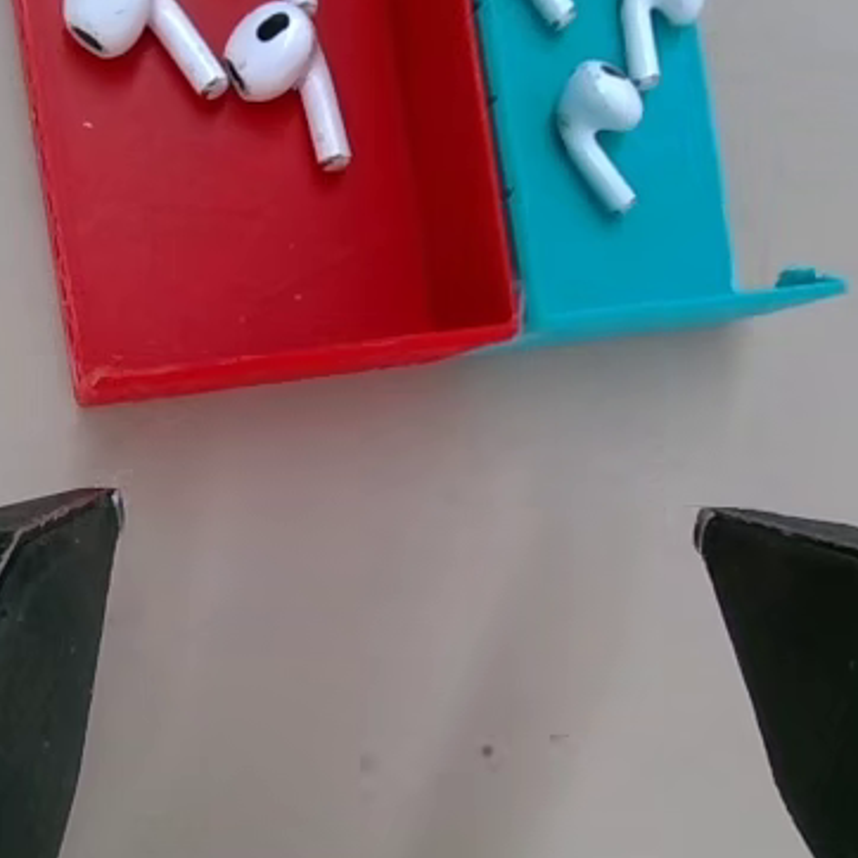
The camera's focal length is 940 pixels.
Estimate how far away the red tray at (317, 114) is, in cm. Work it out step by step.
Actual span ~ 7.7 cm
Edges: (42, 156), (485, 90)
Apparent span = sqrt((485 - 42)**2 + (156 - 90)**2) = 448 px
Depth = focal length * actual span / apparent span = 940 * 7.7 / 448 = 16.2 cm
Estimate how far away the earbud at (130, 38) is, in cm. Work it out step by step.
Actual span ~ 1.6 cm
Edges: (105, 58), (177, 4)
Apparent span = sqrt((177 - 105)**2 + (58 - 4)**2) = 90 px
Depth = focal length * actual span / apparent span = 940 * 1.6 / 90 = 16.7 cm
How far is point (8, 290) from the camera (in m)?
0.161
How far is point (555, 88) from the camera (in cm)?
19.3
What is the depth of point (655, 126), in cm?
19.8
